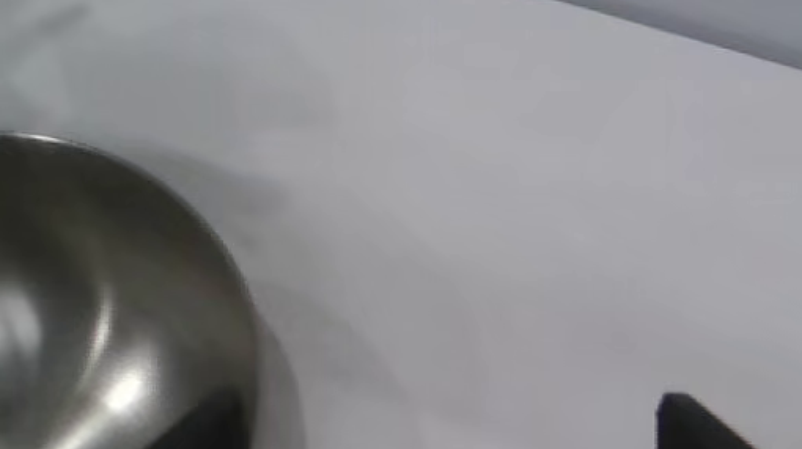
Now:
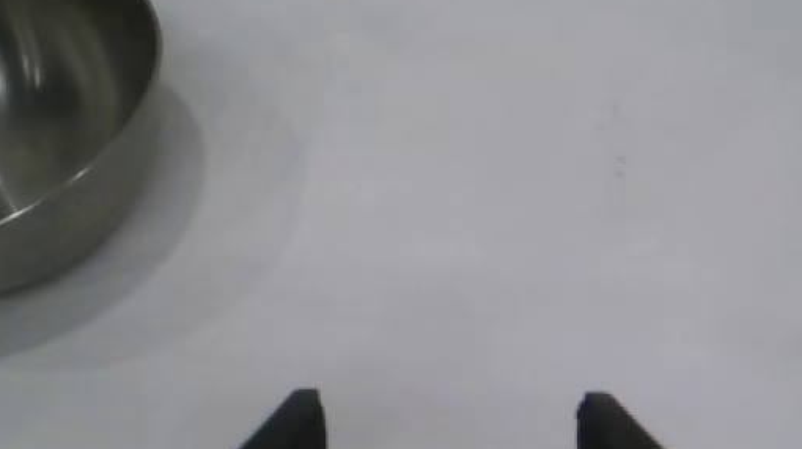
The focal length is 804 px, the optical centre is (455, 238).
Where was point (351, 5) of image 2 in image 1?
[540, 284]
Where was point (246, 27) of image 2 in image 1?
[394, 292]
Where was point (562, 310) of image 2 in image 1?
out of view
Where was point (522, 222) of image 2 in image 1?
out of view
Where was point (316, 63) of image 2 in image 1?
[474, 383]
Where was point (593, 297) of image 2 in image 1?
out of view
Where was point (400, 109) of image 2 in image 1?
out of view
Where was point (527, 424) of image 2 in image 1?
out of view
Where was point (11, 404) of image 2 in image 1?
out of view
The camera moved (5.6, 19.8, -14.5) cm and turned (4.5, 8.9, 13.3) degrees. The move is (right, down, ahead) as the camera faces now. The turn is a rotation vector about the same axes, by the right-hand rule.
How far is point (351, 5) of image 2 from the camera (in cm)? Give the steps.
In image 1: (540, 284)
Lens distortion: small
Corrected for the turn = (540, 284) rotated by (-4.5, -8.9, -13.3) degrees = (432, 340)
Disparity in y = 340 - 5 = 335 px
Pixels from centre = 340 - 238 = 102 px
Depth = (focal length · move down - pixels from centre · move ahead) / disparity = (804 · 19.8 - 102 · (-14.5)) / 335 = (15919.2 - (-1479)) / 335 = 17398.2 / 335 = 51.9 cm
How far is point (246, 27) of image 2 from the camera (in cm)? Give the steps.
In image 1: (394, 292)
Lens distortion: small
Corrected for the turn = (394, 292) rotated by (-4.5, -8.9, -13.3) degrees = (288, 385)
Disparity in y = 385 - 27 = 358 px
Pixels from centre = 385 - 238 = 147 px
Depth = (focal length · move down - pixels from centre · move ahead) / disparity = (804 · 19.8 - 147 · (-14.5)) / 358 = (15919.2 - (-2131.5)) / 358 = 18050.7 / 358 = 50.4 cm
